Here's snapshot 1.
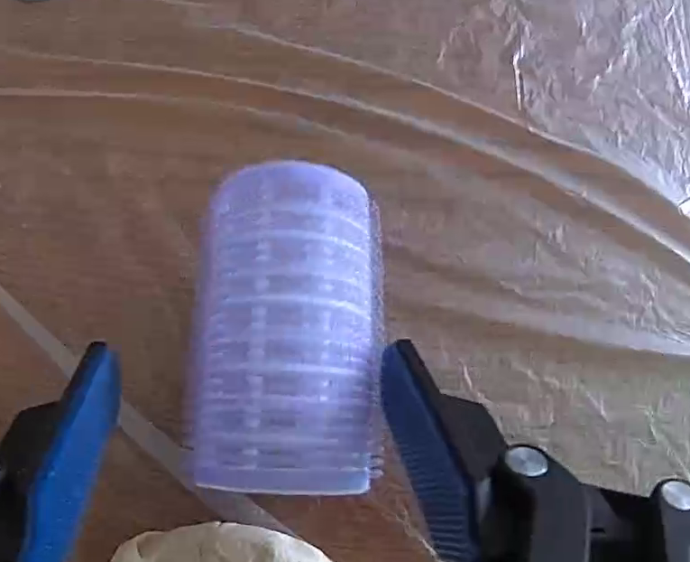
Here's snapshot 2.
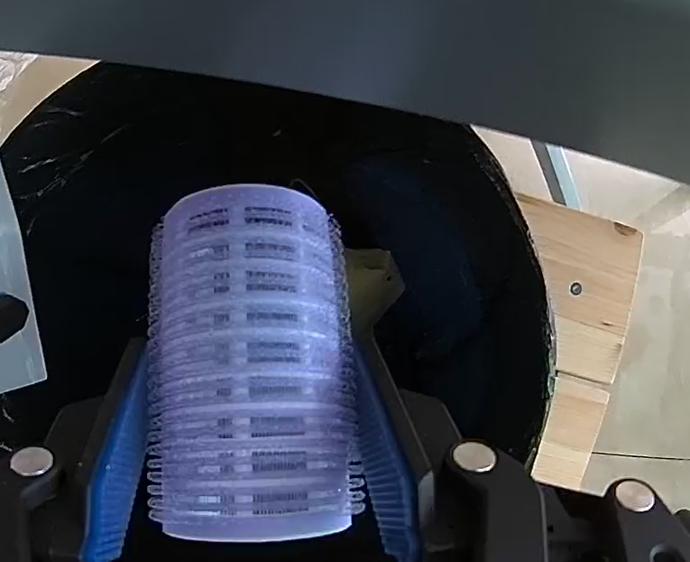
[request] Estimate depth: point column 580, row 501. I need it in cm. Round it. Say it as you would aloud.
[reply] seven centimetres
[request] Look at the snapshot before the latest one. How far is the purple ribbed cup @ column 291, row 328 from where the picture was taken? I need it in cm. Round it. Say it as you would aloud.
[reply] eleven centimetres
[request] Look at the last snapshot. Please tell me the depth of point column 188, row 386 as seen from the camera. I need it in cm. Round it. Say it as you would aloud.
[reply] nine centimetres
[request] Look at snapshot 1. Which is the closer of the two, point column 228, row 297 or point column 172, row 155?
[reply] point column 228, row 297
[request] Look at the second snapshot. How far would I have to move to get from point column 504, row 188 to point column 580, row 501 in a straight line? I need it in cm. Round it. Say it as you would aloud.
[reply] eleven centimetres
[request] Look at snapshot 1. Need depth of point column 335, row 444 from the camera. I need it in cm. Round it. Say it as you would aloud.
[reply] eleven centimetres
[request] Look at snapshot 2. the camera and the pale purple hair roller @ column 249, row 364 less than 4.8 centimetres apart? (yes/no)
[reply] no
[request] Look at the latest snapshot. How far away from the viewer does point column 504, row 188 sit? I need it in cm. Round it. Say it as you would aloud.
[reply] sixteen centimetres
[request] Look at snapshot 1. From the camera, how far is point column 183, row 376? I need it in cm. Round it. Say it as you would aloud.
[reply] fourteen centimetres
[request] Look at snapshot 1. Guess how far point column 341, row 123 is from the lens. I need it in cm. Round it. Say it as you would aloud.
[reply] seventeen centimetres
